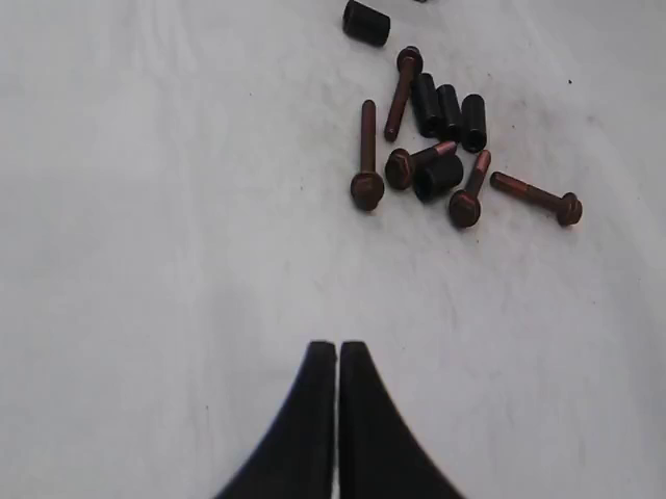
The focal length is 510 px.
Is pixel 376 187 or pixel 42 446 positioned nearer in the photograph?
pixel 42 446

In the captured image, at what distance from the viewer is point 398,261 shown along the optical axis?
22.8cm

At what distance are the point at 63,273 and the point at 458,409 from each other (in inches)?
6.00

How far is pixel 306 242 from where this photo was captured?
214 millimetres

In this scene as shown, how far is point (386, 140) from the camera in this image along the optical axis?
263mm

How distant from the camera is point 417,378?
0.662 ft

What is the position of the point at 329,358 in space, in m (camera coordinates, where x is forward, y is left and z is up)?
(0.106, 0.001, -0.027)

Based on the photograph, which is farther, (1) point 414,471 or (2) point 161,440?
(2) point 161,440

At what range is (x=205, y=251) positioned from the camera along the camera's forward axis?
0.20 m

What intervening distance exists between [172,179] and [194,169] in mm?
10

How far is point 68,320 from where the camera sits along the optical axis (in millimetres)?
166

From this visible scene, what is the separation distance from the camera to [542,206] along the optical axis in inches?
10.98

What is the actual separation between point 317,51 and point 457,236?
12.4 cm

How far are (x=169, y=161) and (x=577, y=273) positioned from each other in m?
0.21

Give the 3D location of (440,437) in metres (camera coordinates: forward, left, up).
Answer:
(0.194, -0.040, -0.079)

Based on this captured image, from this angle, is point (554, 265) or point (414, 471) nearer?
point (414, 471)

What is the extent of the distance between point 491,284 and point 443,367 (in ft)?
0.17

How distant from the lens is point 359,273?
216mm

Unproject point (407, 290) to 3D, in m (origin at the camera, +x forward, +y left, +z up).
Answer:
(0.222, -0.032, -0.027)

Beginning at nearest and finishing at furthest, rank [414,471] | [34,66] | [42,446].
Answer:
[414,471]
[42,446]
[34,66]

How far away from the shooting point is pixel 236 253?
200mm

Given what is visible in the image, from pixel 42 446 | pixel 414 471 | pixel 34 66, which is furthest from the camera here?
pixel 34 66

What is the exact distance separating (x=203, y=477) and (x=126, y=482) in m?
0.02
